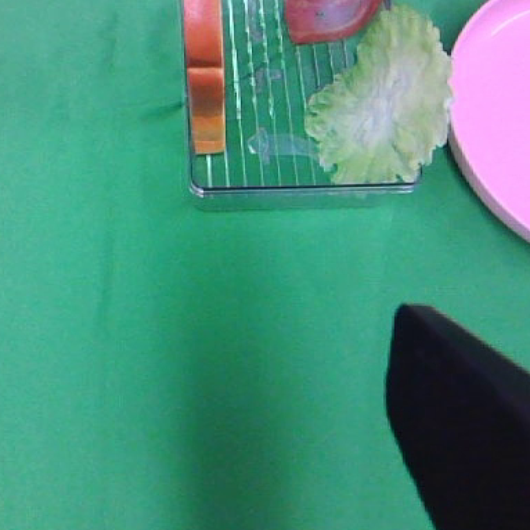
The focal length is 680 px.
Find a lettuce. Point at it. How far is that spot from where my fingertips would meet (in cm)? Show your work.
Where the fingertips would meet: at (178, 356), depth ≈ 12.1 cm
Lettuce: at (377, 123), depth ≈ 42.4 cm
Ahead = object depth - fingertip depth = 42.4 - 12.1 = 30.3 cm
Right of the fingertips ≈ 12.3 cm
Down from the fingertips ≈ -6.5 cm
Straight-line distance = sqrt(ahead^2 + right^2 + down^2) = sqrt(30.3^2 + 12.3^2 + (-6.5)^2) = 33.3 cm
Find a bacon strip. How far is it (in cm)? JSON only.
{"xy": [321, 14], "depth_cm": 47.9}
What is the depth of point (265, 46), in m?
0.47
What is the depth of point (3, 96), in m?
0.45
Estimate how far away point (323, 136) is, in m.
0.44
